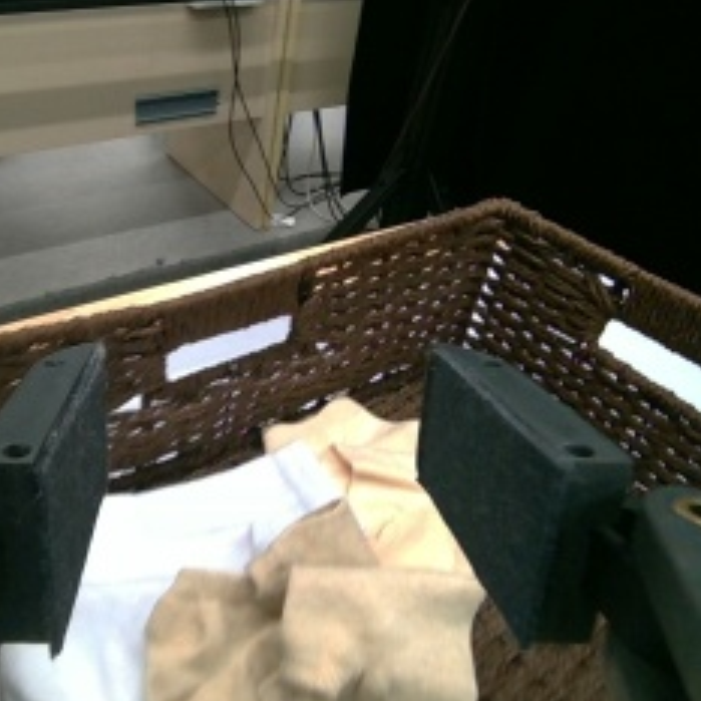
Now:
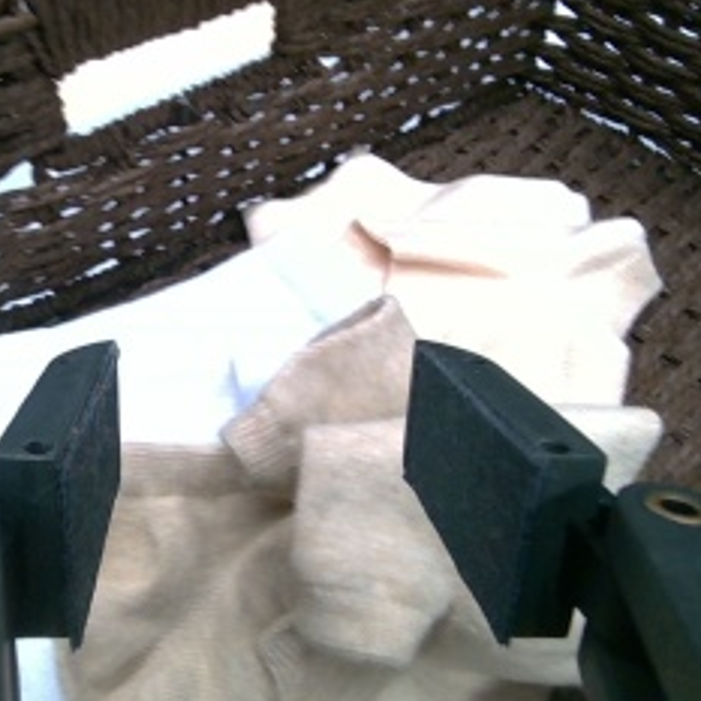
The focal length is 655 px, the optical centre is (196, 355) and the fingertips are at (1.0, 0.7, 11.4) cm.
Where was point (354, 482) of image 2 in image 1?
[316, 598]
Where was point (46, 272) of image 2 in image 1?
[134, 457]
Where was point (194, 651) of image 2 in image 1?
[219, 695]
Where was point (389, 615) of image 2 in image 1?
[329, 671]
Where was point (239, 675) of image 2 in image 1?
out of view
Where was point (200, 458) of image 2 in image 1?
[232, 580]
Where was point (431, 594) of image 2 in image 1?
[352, 661]
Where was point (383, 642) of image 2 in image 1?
[327, 684]
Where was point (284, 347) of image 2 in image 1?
[282, 519]
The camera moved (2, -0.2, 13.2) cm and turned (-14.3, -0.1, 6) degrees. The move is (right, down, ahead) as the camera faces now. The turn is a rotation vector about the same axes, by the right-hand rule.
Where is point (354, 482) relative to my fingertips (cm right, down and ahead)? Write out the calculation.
In image 1: (316, 598)
Lens distortion: small
Corrected for the turn = (316, 598) rotated by (14.3, 0.1, -6) degrees = (326, 412)
Parallax in y = 412 - 482 = -70 px
Pixels from centre = 412 - 355 = 57 px
Depth = (focal length * move down - pixels from centre * move ahead) / parallax = (655 * (-0.2) - 57 * 13.2) / (-70) = (-131 - 752.4) / (-70) = -883.4 / (-70) = 12.6 cm
Right of the camera = (x - centre x) * depth / focal length = (354 - 196) * 12.6 / 655 = 3.0 cm
Down from the camera = (y - centre y) * depth / focal length = (482 - 355) * 12.6 / 655 = 2.4 cm
From the fingertips = (right, down, depth) - fingertips = (3.0, 2.4, 12.6) - (1.0, 0.7, 11.4) = (2.0, 1.7, 1.2) cm
Between the fingers? no
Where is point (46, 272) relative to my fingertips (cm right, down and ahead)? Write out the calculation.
In image 1: (134, 457)
Lens distortion: small
Corrected for the turn = (134, 457) rotated by (14.3, 0.1, -6) degrees = (138, 299)
Parallax in x = 138 - 46 = 92 px
Pixels from centre = 138 - 196 = -58 px
Depth = (focal length * move right - pixels from centre * move ahead) / parallax = (655 * 2 - (-58) * 13.2) / 92 = (1310 - (-765.6)) / 92 = 2075.6 / 92 = 22.6 cm
Right of the camera = (x - centre x) * depth / focal length = (46 - 196) * 22.6 / 655 = -5.2 cm
Down from the camera = (y - centre y) * depth / focal length = (272 - 355) * 22.6 / 655 = -2.9 cm
From the fingertips = (right, down, depth) - fingertips = (-5.2, -2.9, 22.6) - (1.0, 0.7, 11.4) = (-6.2, -3.6, 11.2) cm
Between the fingers? no
